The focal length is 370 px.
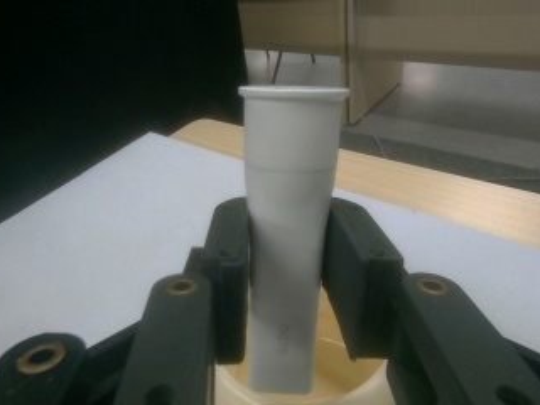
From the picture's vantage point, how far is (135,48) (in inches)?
35.36

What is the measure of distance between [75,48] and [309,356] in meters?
0.88

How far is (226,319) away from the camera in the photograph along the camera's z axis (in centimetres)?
7.1

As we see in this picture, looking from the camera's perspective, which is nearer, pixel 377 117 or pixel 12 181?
pixel 12 181

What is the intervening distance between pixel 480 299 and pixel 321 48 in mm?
1599

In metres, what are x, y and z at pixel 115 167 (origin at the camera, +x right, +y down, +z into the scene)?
(-0.206, -0.046, 0.480)

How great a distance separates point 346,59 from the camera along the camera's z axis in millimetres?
1598

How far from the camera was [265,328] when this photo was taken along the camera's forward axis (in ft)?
0.30

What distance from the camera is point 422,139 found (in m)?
1.68

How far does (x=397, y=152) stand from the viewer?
162.0cm

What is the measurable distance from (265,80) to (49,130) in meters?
1.74

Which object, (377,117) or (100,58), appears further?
(377,117)

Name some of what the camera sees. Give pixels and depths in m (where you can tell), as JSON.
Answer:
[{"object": "cream holder", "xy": [353, 383]}, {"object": "white tube", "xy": [289, 228], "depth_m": 0.080}]

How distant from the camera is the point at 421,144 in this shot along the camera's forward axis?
64.91 inches

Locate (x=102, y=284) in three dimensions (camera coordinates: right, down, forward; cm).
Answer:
(-15.1, 7.4, 32.2)

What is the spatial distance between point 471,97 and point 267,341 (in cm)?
216.3

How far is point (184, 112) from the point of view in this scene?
1.09m

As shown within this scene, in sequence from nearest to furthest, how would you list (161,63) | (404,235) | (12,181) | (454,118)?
(404,235)
(12,181)
(161,63)
(454,118)
